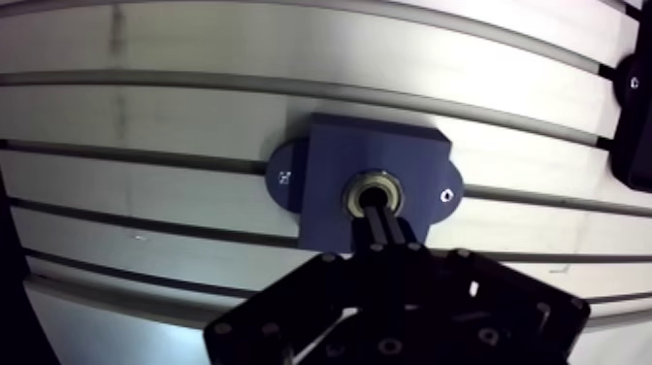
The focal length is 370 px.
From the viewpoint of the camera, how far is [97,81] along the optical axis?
200mm

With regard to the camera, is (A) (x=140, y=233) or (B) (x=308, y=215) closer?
(B) (x=308, y=215)

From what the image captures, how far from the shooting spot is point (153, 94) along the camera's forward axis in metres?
0.20

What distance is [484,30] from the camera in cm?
18.7

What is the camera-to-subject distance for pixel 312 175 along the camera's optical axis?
19.4 centimetres

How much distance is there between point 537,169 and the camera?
0.22 meters

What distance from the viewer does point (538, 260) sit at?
0.25m

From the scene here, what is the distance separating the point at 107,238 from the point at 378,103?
212mm

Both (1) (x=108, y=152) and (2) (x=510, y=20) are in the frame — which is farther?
(1) (x=108, y=152)

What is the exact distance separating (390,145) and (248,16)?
10.1 cm

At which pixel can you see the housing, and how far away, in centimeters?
[330,160], 19.0 centimeters

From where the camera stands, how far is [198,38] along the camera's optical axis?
186 millimetres

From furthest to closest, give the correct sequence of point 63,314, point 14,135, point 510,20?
point 63,314
point 14,135
point 510,20

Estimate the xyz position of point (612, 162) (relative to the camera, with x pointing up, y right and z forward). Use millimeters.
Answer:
(18, 225, 211)

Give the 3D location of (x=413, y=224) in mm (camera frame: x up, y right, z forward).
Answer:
(-22, 58, 206)

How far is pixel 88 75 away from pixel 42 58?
39 mm

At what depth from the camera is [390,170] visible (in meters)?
0.19

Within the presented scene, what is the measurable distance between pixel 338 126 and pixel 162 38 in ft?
0.36
